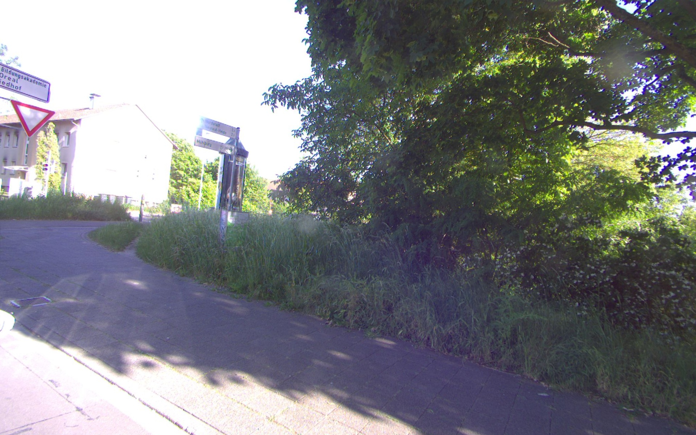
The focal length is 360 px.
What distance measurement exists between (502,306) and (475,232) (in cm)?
235

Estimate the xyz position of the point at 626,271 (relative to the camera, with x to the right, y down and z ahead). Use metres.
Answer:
(4.66, 0.72, 6.01)

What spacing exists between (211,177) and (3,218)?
30.9 meters

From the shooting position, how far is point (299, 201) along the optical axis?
30.4 ft

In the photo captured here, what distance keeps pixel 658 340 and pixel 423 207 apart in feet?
13.8

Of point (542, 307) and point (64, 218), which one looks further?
point (64, 218)

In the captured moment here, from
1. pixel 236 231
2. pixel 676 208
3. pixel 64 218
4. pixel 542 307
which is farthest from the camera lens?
pixel 676 208

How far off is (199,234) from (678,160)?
367 inches

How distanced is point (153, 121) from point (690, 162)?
42.8m

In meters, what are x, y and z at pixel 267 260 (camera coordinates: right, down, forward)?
(-1.56, 0.61, 6.77)

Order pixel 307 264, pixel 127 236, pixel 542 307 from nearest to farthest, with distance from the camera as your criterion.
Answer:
pixel 542 307 < pixel 307 264 < pixel 127 236

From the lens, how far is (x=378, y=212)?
27.3ft

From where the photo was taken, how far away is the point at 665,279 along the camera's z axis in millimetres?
5820

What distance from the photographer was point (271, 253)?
257 inches

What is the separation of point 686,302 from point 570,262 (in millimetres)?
2466

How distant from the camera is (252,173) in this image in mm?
43031

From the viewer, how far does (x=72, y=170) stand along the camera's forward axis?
32.4m

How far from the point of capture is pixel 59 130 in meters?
33.6

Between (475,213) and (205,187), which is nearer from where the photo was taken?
(475,213)

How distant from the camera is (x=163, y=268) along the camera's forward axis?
7.36m

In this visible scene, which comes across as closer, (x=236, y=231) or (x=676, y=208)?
(x=236, y=231)

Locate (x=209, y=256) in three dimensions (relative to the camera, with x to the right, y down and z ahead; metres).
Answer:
(-2.70, 0.55, 6.90)

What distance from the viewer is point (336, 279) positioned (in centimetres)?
637
